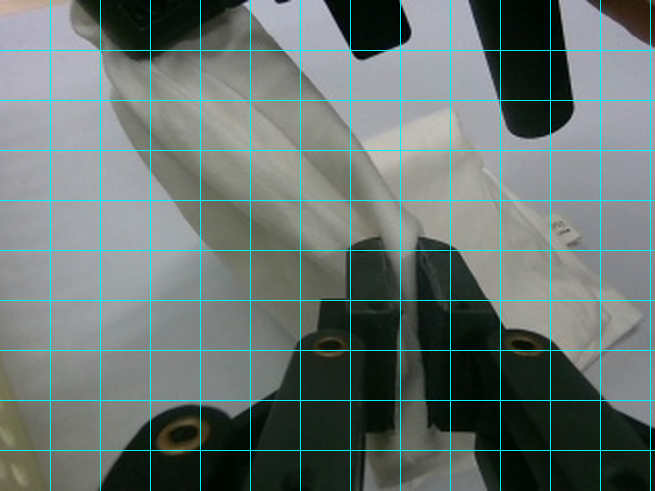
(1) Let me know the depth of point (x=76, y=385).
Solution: 19.5 cm.
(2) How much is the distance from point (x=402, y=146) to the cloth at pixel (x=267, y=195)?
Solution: 19.9 cm.
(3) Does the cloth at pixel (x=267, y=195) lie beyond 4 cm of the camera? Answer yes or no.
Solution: Yes.
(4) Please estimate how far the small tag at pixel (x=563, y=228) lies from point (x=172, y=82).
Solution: 23.6 cm.
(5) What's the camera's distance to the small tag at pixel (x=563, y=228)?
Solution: 25.9 cm.
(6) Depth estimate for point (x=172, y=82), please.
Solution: 10.9 cm.
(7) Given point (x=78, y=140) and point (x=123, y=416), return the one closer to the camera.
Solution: Point (x=123, y=416).
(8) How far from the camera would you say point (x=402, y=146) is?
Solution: 28.9 cm.
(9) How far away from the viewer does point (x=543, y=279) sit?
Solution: 23.7 cm.
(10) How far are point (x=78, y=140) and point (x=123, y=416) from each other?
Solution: 16.9 cm.
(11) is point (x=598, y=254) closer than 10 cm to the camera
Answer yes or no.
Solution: No.
